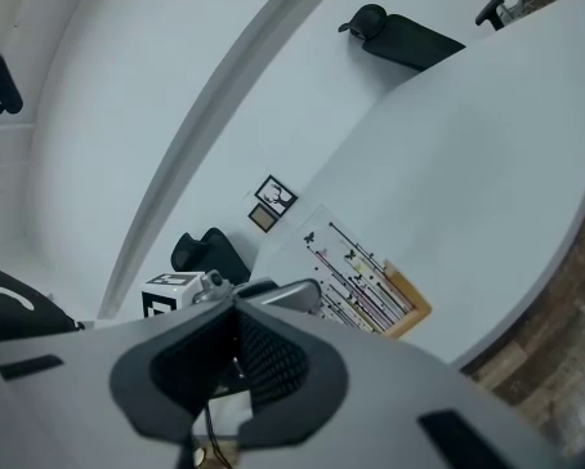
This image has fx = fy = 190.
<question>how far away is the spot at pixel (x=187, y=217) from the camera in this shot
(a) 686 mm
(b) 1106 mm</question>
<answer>b</answer>
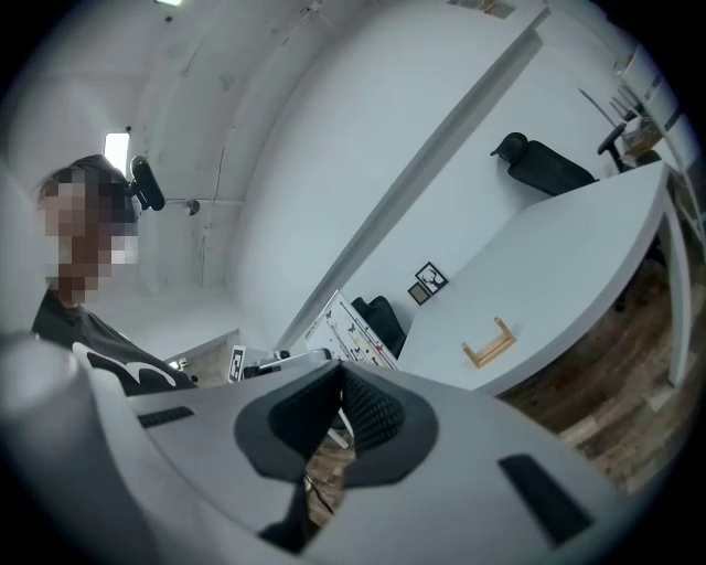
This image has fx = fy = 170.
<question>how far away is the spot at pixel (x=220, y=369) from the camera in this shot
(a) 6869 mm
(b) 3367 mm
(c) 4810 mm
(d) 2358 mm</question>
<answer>b</answer>
